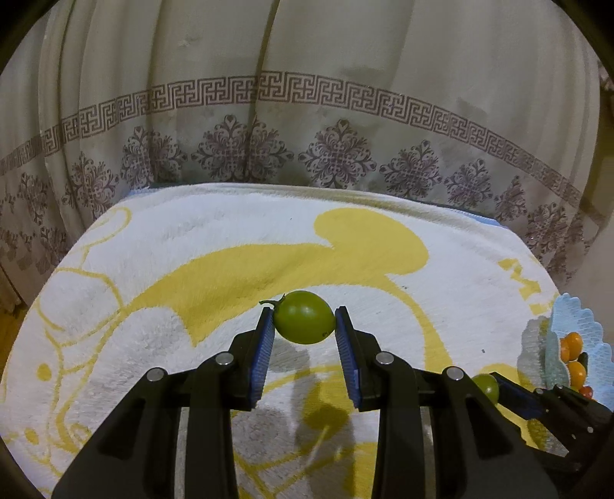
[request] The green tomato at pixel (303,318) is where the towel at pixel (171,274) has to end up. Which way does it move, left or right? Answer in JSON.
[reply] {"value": "right"}
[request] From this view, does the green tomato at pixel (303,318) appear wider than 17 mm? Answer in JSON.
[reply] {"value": true}
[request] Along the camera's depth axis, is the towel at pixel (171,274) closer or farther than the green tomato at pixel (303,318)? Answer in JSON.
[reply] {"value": "farther"}
